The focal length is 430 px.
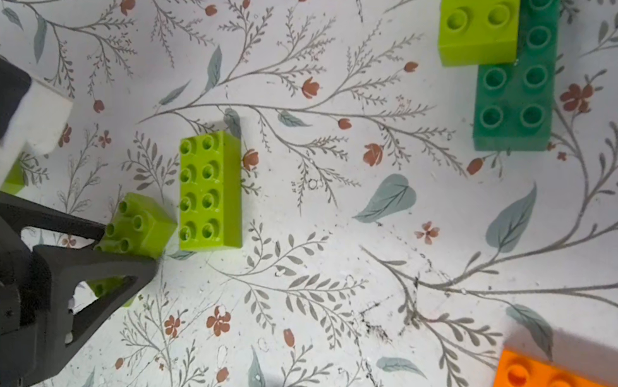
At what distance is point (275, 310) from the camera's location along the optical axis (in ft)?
0.793

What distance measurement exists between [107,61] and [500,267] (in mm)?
309

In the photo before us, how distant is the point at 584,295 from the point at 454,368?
0.065m

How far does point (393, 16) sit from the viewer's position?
0.802 feet

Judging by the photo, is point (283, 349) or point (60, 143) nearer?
point (283, 349)

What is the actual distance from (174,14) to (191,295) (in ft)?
0.607

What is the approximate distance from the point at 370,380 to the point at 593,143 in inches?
5.85

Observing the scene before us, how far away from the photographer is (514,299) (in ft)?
0.629

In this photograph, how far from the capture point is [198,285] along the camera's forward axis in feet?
0.876

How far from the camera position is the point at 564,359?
7.03 inches

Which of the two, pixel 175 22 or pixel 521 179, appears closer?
pixel 521 179

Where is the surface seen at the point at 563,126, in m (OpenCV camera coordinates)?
(0.118, -0.028, 0.197)

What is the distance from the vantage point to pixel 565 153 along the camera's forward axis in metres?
0.194

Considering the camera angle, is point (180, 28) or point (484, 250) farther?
point (180, 28)

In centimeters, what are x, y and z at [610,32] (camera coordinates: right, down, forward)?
(13.8, -6.7, 19.7)

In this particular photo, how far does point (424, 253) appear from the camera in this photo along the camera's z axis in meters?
0.213

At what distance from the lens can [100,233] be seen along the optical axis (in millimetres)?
287
